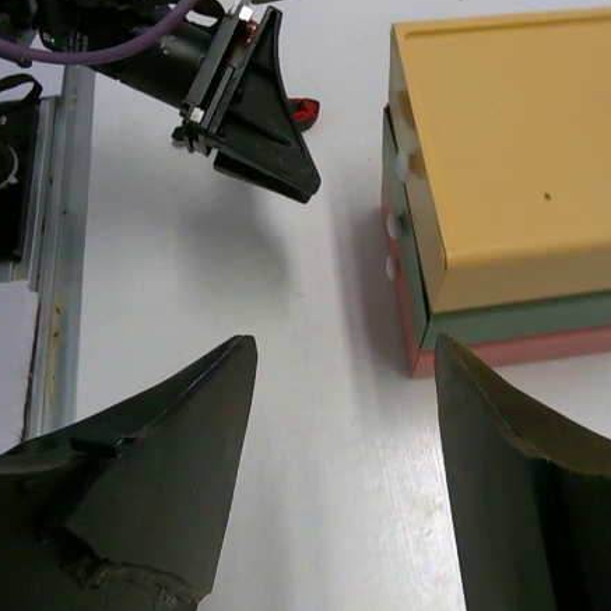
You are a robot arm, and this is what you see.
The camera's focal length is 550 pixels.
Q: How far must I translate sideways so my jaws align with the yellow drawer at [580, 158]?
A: Looks like 5.0 inches to the right.
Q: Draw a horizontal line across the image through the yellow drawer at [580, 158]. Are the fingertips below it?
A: Yes.
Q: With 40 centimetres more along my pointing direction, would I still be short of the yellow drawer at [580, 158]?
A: no
